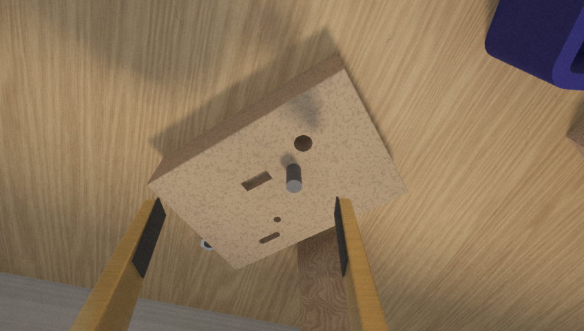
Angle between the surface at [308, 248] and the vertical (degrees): 0
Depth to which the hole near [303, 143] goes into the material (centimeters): 1.5
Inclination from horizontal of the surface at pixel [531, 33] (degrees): 90
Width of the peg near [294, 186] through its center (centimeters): 0.9
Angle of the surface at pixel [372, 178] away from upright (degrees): 90
